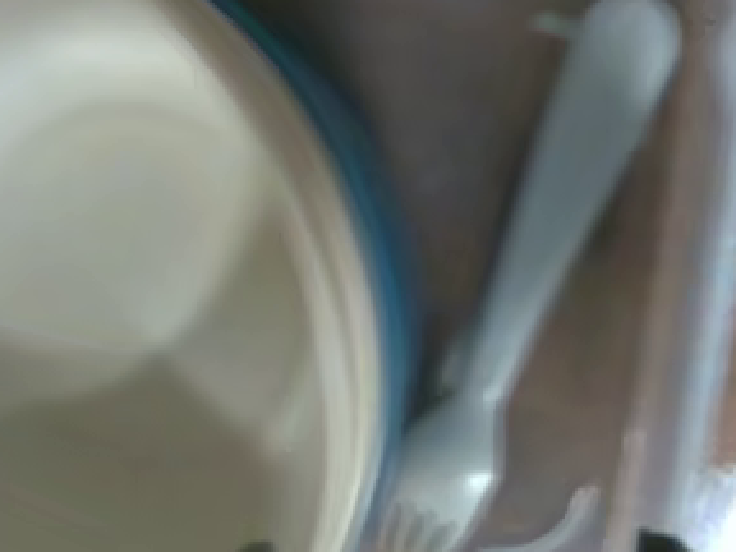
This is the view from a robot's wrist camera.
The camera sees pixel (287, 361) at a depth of 8.1 inches.
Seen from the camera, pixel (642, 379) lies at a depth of 8.1 inches.
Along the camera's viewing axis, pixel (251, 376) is 8.3 inches out.
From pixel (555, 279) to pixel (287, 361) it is 2.7 inches.
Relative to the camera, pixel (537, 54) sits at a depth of 7.7 inches.
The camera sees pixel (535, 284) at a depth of 8.1 inches.
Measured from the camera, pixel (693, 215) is 7.5 inches away.
